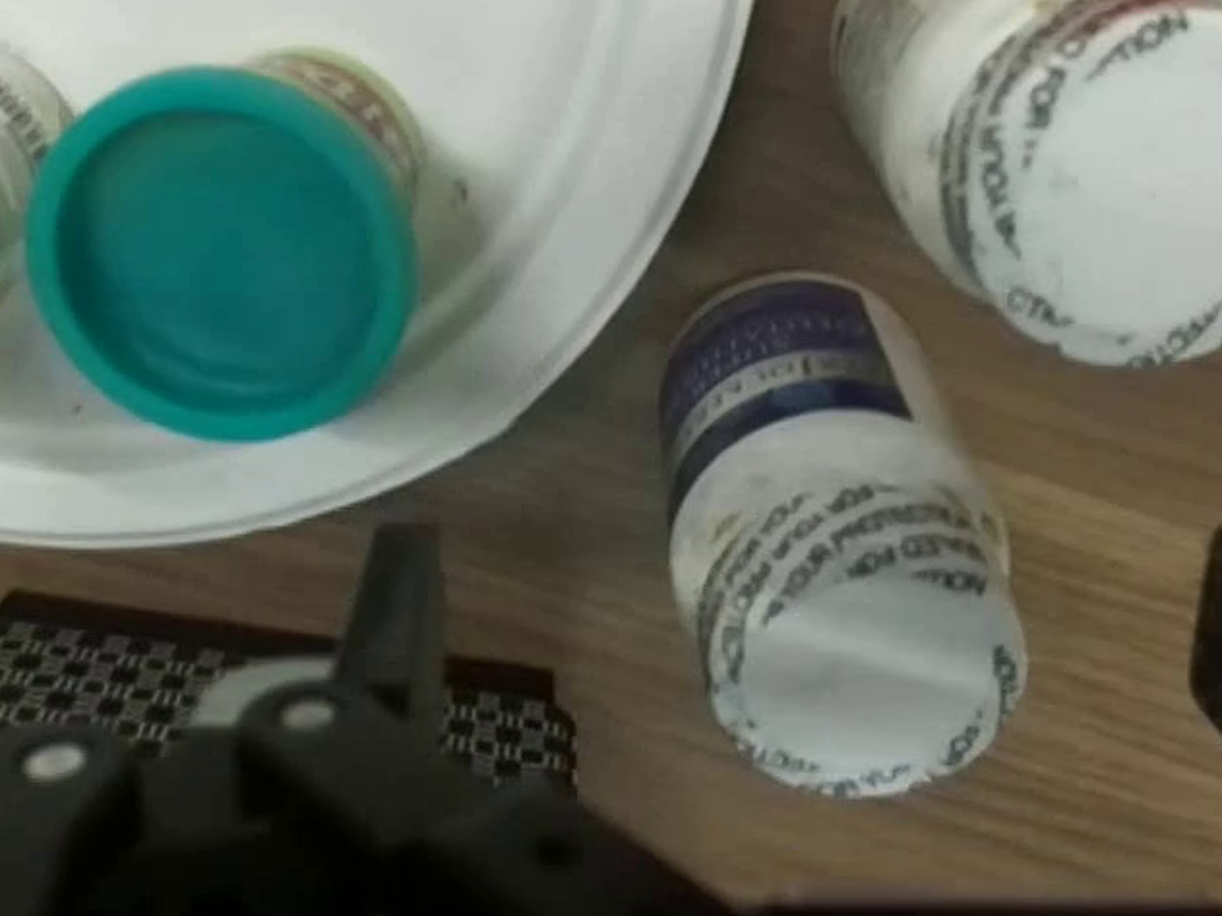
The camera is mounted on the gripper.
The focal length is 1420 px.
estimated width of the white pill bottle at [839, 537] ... 43 millimetres
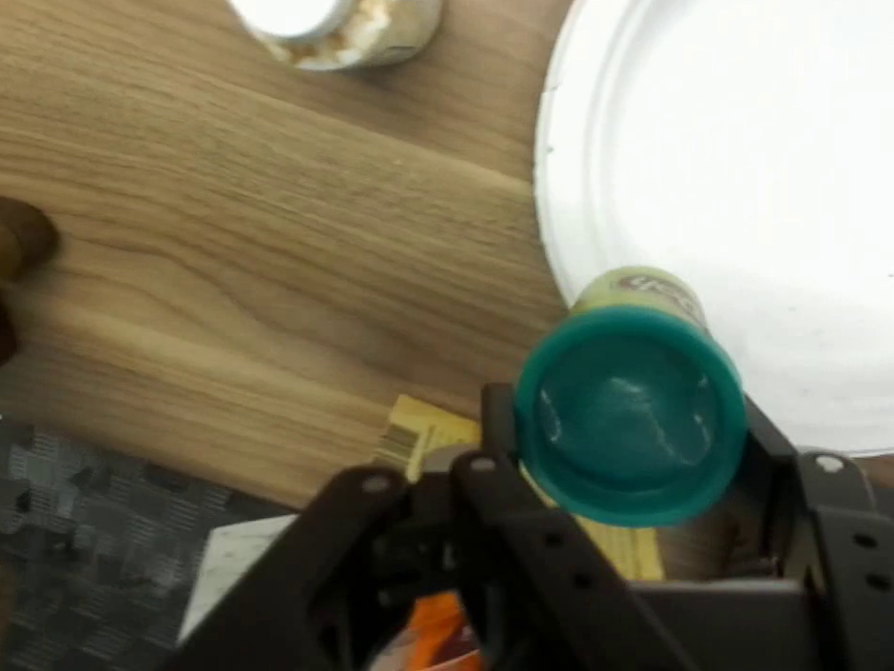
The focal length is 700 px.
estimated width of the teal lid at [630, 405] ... 47 millimetres
